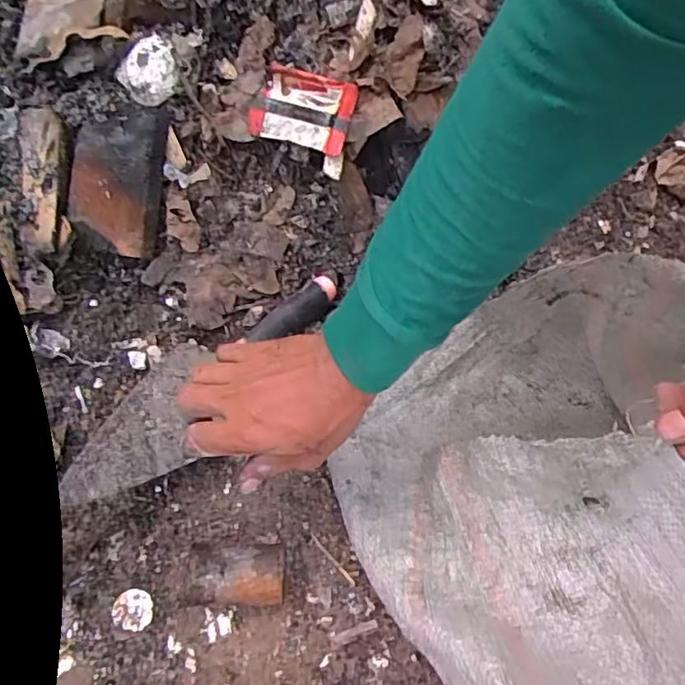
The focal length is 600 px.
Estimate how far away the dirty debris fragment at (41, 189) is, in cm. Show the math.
Edge pixels: (40, 107), (48, 253)
Physical size: about 15.1 cm
Apparent size = sqrt((48 - 40)^2 + (253 - 107)^2) = 146 px
Depth = focal length * physical size / apparent size = 600 * 15.1 / 146 = 62.1 cm
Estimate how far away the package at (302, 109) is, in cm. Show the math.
Edge pixels: (250, 106), (347, 133)
Physical size: about 9.7 cm
Apparent size = sqrt((347 - 250)^2 + (133 - 106)^2) = 101 px
Depth = focal length * physical size / apparent size = 600 * 9.7 / 101 = 57.6 cm
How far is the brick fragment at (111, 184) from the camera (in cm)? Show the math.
Edge pixels: (136, 110), (125, 257)
Physical size: about 15.4 cm
Apparent size = sqrt((136 - 125)^2 + (257 - 110)^2) = 147 px
Depth = focal length * physical size / apparent size = 600 * 15.4 / 147 = 62.9 cm
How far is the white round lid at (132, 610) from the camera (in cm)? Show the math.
Edge pixels: (133, 588), (133, 632)
Physical size: about 4.1 cm
Apparent size = 632 - 588 = 44 px
Depth = focal length * physical size / apparent size = 600 * 4.1 / 44 = 55.9 cm
